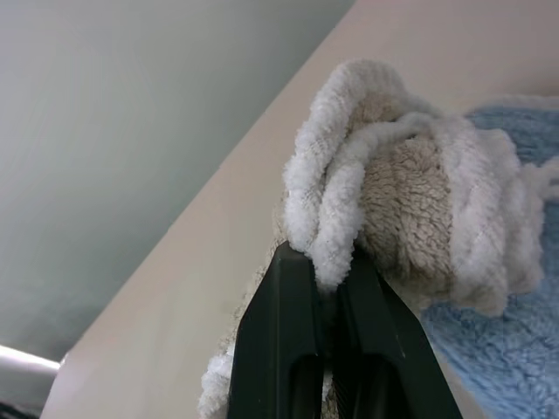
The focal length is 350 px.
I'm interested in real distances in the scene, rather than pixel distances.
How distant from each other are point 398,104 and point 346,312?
59 mm

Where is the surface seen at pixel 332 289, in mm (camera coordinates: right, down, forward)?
(11, 16, 67)

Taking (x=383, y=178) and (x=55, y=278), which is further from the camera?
(x=55, y=278)

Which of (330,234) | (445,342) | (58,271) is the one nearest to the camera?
(330,234)

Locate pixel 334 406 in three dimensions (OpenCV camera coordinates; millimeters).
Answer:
(12, 40, 69)

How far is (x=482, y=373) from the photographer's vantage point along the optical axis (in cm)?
10.0

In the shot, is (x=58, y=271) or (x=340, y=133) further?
(x=58, y=271)

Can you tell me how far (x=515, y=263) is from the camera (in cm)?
7.6

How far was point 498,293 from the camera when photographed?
0.230 ft

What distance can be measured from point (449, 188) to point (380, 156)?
0.056 ft

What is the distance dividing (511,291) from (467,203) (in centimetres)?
2.6

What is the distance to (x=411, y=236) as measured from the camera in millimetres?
74

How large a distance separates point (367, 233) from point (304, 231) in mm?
15

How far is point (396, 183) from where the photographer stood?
79mm

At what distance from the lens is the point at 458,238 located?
0.072 meters

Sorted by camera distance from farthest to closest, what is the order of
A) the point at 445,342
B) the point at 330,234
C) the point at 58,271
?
the point at 58,271 → the point at 445,342 → the point at 330,234

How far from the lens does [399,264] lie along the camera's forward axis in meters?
0.076

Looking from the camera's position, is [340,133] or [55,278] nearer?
[340,133]

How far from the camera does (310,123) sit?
79 mm

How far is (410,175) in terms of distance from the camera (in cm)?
8.0

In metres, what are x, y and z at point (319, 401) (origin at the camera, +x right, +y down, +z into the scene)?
(0.008, 0.034, 0.060)

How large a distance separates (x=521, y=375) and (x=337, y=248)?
7.3cm

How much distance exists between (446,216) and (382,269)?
0.018 metres
